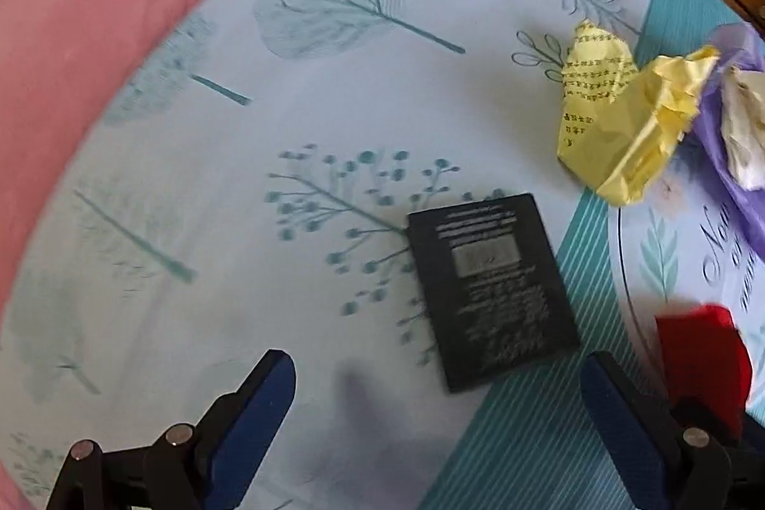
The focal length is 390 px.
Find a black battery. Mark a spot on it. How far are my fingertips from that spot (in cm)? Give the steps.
Where the fingertips would meet: at (433, 352), depth: about 13.1 cm
Black battery: at (492, 291), depth: about 15.3 cm
Ahead = object depth - fingertip depth = 15.3 - 13.1 = 2.2 cm
Right of the fingertips: about 2.4 cm
Down from the fingertips: about -1.9 cm
Straight-line distance = sqrt(ahead^2 + right^2 + down^2) = sqrt(2.2^2 + 2.4^2 + (-1.9)^2) = 3.8 cm
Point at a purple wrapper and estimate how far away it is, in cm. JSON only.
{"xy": [744, 203], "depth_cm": 17.2}
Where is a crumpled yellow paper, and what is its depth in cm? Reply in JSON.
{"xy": [624, 121], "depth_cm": 13.2}
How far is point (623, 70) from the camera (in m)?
0.173
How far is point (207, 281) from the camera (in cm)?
14.2
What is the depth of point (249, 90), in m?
0.160
